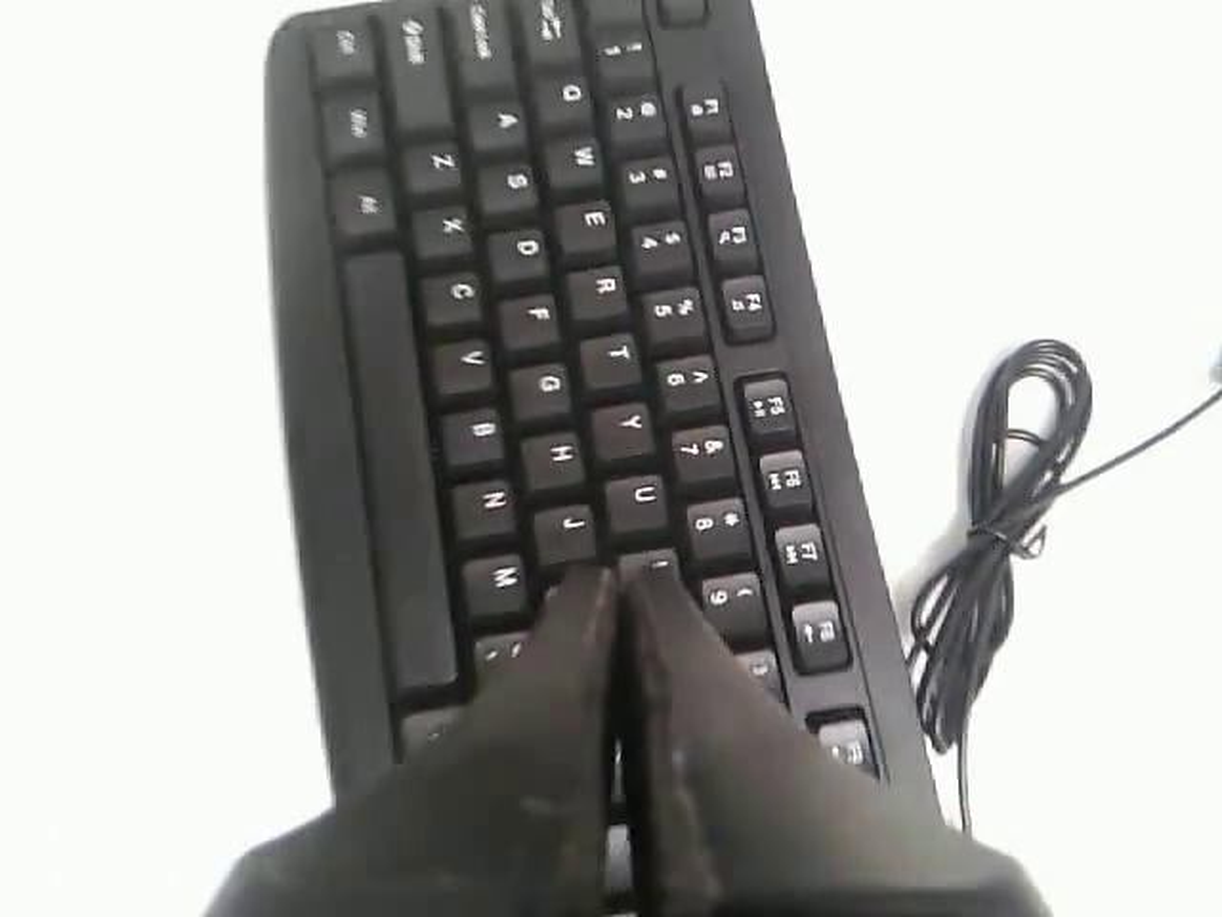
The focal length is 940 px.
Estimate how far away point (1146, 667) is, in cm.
24.7
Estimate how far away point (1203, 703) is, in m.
0.242
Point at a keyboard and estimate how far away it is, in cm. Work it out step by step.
Pixel: (558, 362)
Edges: (288, 453), (834, 385)
Apparent size = √((834 - 288)² + (453 - 385)²) = 550 px
True size ≈ 14.4 cm
Depth = focal length × true size / apparent size = 940 × 14.4 / 550 = 24.6 cm
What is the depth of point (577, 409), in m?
0.246
